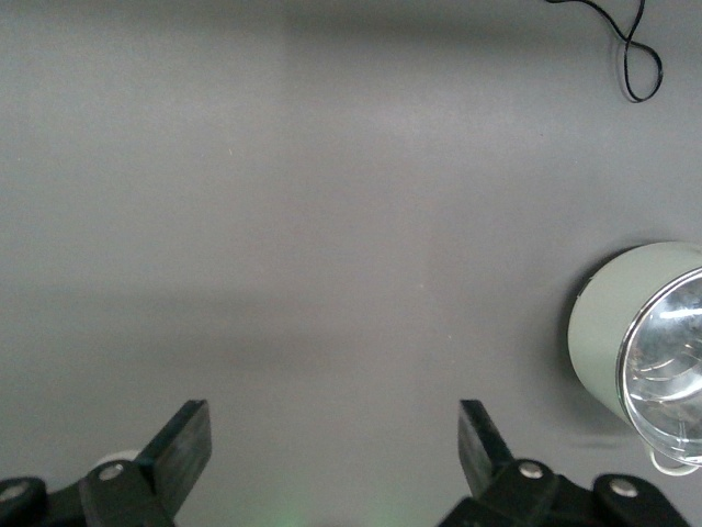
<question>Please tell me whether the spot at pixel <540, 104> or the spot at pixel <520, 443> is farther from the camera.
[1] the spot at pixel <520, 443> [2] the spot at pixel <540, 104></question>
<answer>1</answer>
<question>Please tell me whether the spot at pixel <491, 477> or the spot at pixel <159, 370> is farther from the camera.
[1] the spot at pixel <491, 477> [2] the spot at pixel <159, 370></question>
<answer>2</answer>
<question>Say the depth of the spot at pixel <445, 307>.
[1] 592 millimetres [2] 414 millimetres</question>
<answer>1</answer>
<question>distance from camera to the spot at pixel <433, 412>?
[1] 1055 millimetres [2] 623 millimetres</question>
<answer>2</answer>
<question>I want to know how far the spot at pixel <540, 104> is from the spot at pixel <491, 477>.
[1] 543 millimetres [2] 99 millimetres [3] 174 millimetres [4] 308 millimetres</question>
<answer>1</answer>
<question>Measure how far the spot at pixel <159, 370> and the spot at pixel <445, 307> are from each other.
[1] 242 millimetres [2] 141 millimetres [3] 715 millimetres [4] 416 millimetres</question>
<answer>4</answer>
